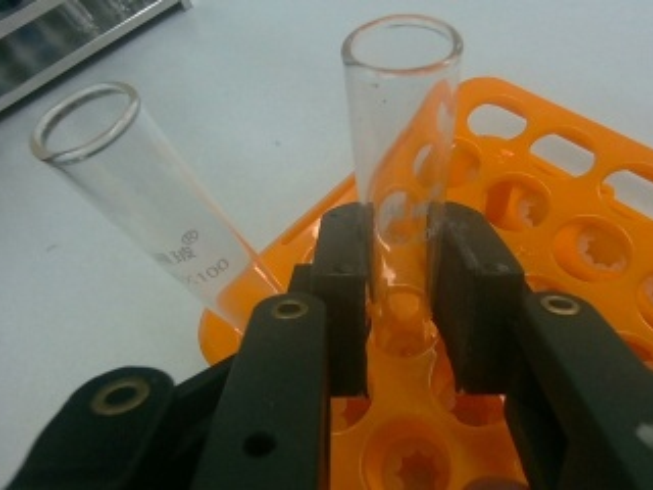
The z-distance from the camera to the metal rack at (x=27, y=52) is 271 millimetres.
The photo places the spot at pixel (x=254, y=131) at a depth of 224 millimetres.
Depth comparison of the spot at pixel (x=203, y=209) and the spot at pixel (x=631, y=23): the farther is the spot at pixel (x=631, y=23).
In camera coordinates, the spot at pixel (x=296, y=305) has a depth of 75 millimetres.
From where the picture was taken, the spot at pixel (x=243, y=372) is about 61 millimetres away.
Along the camera's viewing axis, the spot at pixel (x=333, y=135) is 211 millimetres out.
The z-distance from the camera to the spot at pixel (x=7, y=313) is 200 millimetres.
A string stretched from the metal rack at (x=27, y=52) to the spot at pixel (x=243, y=372) would measure 294 millimetres.
